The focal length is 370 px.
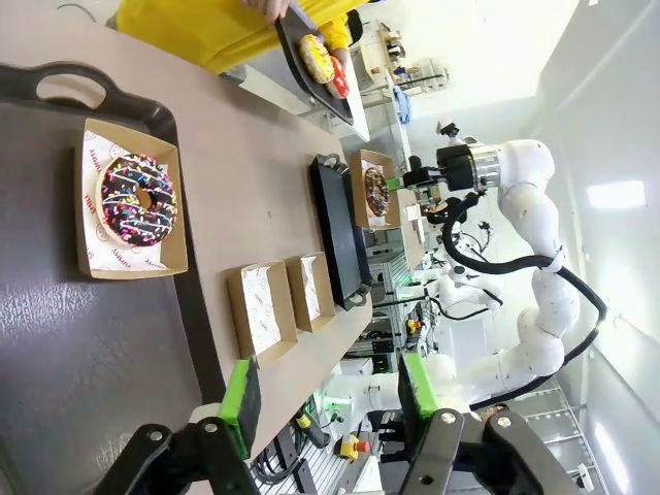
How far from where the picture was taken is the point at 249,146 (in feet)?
2.047

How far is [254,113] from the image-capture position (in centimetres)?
65.6

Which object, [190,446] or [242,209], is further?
[242,209]

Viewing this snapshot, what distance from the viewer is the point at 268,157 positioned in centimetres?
68.5

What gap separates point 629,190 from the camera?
225.0 centimetres

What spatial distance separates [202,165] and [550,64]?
13.472 feet

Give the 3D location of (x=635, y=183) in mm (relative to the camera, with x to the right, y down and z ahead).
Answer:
(2357, -530, 2127)

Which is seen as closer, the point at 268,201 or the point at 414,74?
the point at 268,201

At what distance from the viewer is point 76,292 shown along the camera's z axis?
0.281m

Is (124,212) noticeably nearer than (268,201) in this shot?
Yes

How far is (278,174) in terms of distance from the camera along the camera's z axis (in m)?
0.715

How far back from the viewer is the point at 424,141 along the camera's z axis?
438.7cm

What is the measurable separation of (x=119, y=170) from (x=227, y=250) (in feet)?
0.762

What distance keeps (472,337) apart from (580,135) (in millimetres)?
2305

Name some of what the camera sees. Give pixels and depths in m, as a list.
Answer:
- brown tray (62,340): 0.257 m

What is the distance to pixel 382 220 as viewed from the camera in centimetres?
66.4

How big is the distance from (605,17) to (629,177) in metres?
1.266

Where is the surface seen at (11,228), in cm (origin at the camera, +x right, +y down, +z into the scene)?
(-25.7, -1.9, 22.4)
